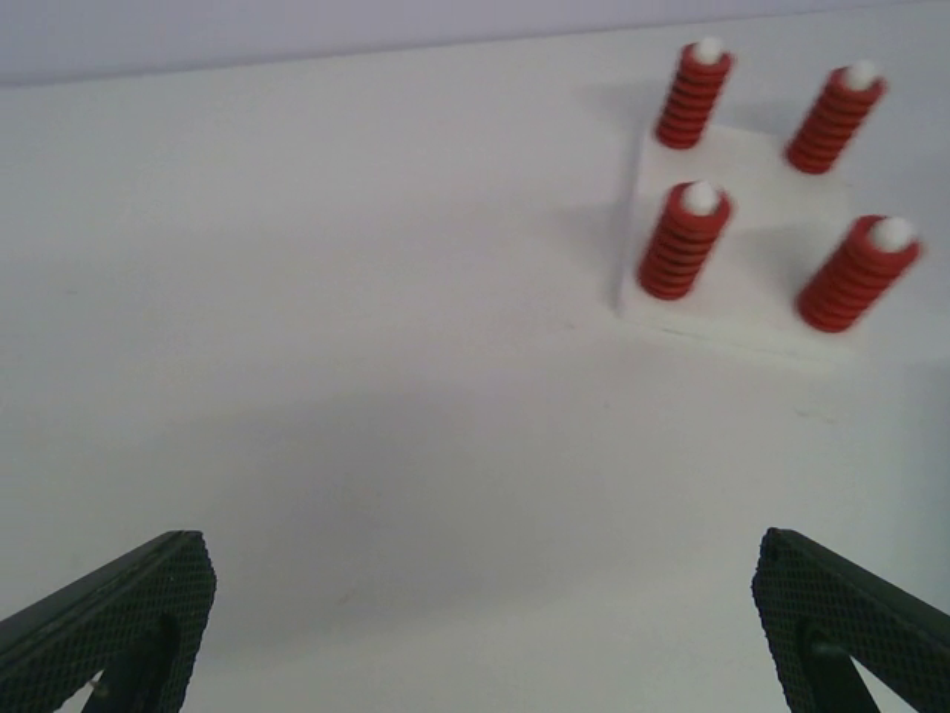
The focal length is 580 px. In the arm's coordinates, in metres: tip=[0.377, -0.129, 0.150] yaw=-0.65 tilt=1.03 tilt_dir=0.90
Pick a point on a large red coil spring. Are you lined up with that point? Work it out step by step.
Large red coil spring: pixel (858, 271)
Going straight down, the gripper lands at: (466, 668)
Gap right in the picture ~ 0.171 m
Gap up in the picture ~ 0.147 m
Picture right, in the arm's axes = (cos(yaw), sin(yaw)) = (cos(-0.65), sin(-0.65)) = (0.796, -0.605)
Picture up, in the arm's axes = (-sin(yaw), cos(yaw)) = (0.605, 0.796)
Move = gap right * picture right + gap up * picture up = 0.171 * (0.796, -0.605) + 0.147 * (0.605, 0.796) = (0.225, 0.014) m
Target = tip + move = (0.377, -0.129) + (0.225, 0.014) = (0.602, -0.115) m
Distance to move = sqrt(0.225**2 + 0.014**2) = 0.225 m
Lined up (within 0.02 m)? 0.225 >= 0.02, so no
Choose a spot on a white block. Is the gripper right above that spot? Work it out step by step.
White block: pixel (793, 216)
Going straight down, the gripper lands at: (466, 668)
Gap right in the picture ~ 0.186 m
Gap up in the picture ~ 0.223 m
Picture right, in the arm's axes = (cos(yaw), sin(yaw)) = (cos(-0.65), sin(-0.65)) = (0.796, -0.605)
Picture up, in the arm's axes = (-sin(yaw), cos(yaw)) = (0.605, 0.796)
Move = gap right * picture right + gap up * picture up = 0.186 * (0.796, -0.605) + 0.223 * (0.605, 0.796) = (0.283, 0.065) m
Target = tip + move = (0.377, -0.129) + (0.283, 0.065) = (0.660, -0.064) m
Distance to move = sqrt(0.283**2 + 0.065**2) = 0.290 m
Lined up (within 0.02 m)? 0.290 >= 0.02, so no
